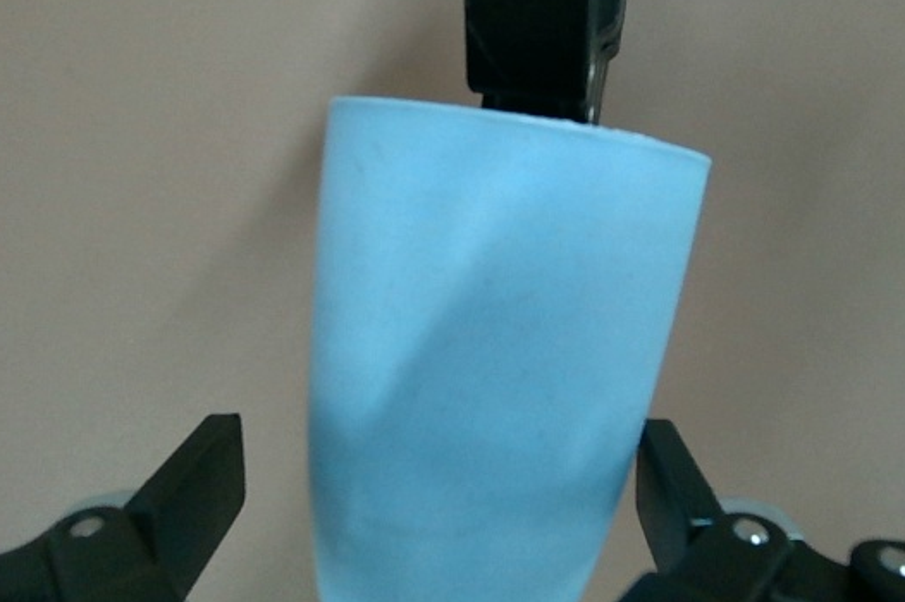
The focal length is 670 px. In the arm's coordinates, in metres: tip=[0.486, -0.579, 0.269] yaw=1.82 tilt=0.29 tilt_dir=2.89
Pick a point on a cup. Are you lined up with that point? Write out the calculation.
Cup: at (503, 253)
Going straight down, the gripper lands at: (438, 457)
Gap right in the picture ≈ 0.007 m
Gap up in the picture ≈ 0.045 m
Picture right, in the arm's axes = (cos(yaw), sin(yaw)) = (cos(1.82), sin(1.82)) = (-0.247, 0.969)
Picture up, in the arm's axes = (-sin(yaw), cos(yaw)) = (-0.969, -0.247)
Move = gap right × picture right + gap up × picture up = 0.007 × (-0.247, 0.969) + 0.045 × (-0.969, -0.247) = (-0.045, -0.004) m
New position = tip + move = (0.486, -0.579) + (-0.045, -0.004) = (0.441, -0.583) m
Length of the move = √((-0.045)² + (-0.004)²) = 0.045 m
Lined up (within 0.02 m)? 0.045 ≥ 0.02, so no
